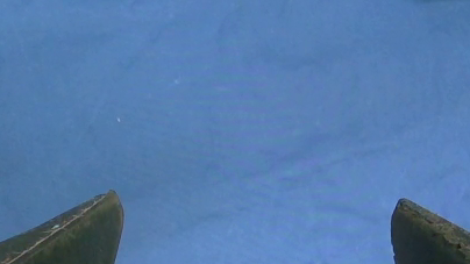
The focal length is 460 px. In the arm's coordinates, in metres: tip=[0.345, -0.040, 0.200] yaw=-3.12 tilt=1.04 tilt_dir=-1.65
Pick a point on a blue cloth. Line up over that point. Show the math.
Blue cloth: pixel (216, 47)
Spot straight below the gripper: (216, 217)
Error right in the picture ≈ -0.002 m
Error up in the picture ≈ 0.127 m
Picture right, in the arm's axes = (cos(yaw), sin(yaw)) = (cos(-3.12), sin(-3.12)) = (-1.000, -0.022)
Picture up, in the arm's axes = (-sin(yaw), cos(yaw)) = (0.022, -1.000)
Move = error right × picture right + error up × picture up = -0.002 × (-1.000, -0.022) + 0.127 × (0.022, -1.000) = (0.005, -0.127) m
Target = tip + move = (0.345, -0.040) + (0.005, -0.127) = (0.350, -0.167) m
Length of the move = √(0.005² + (-0.127)²) = 0.127 m
Lined up to begin with (within 0.02 m)? 0.127 ≥ 0.02, so no
